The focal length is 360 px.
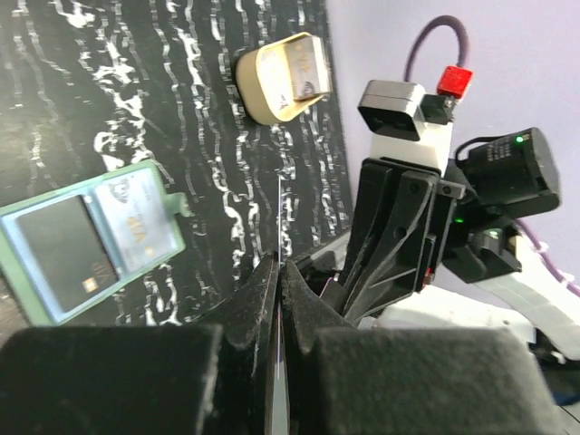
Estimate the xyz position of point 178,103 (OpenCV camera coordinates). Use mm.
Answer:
(-119, -131, 400)

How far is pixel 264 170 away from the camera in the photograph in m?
0.524

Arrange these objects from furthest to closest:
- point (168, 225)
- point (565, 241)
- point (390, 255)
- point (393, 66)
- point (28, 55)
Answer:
point (393, 66) > point (565, 241) > point (168, 225) > point (28, 55) > point (390, 255)

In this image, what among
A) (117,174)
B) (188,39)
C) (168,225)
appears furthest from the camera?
(188,39)

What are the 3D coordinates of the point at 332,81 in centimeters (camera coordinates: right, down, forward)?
(9.9, -28.2, 71.9)

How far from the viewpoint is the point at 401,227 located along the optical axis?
251 mm

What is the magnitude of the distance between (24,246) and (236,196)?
25.3cm

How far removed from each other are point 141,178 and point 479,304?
17.57 inches

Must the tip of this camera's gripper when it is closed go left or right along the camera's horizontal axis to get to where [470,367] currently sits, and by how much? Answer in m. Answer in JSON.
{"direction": "right", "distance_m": 0.019}

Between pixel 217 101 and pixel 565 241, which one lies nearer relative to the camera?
pixel 217 101

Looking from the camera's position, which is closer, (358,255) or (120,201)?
(358,255)

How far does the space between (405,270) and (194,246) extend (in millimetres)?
242

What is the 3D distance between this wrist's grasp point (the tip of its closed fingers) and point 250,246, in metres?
0.349

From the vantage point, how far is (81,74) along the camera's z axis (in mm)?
312

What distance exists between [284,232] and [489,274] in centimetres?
29.5

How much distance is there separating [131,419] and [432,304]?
1.668 ft

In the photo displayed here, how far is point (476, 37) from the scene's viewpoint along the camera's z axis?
0.621 metres

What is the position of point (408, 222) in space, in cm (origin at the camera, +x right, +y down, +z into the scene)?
(8.7, 0.2, 24.8)

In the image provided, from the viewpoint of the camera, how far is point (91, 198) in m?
0.312

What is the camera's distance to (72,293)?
295mm

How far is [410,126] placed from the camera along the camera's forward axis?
247mm

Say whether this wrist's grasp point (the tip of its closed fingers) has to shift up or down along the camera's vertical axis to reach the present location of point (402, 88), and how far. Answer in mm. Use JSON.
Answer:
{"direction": "up", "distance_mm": 107}

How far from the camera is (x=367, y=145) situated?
769mm

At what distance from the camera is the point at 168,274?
38.2cm

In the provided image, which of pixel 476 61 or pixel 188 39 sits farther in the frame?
pixel 476 61

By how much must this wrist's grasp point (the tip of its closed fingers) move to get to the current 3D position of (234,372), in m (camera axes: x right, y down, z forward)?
(-0.005, 0.001, -0.102)

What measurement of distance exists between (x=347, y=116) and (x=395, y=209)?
1.828 ft
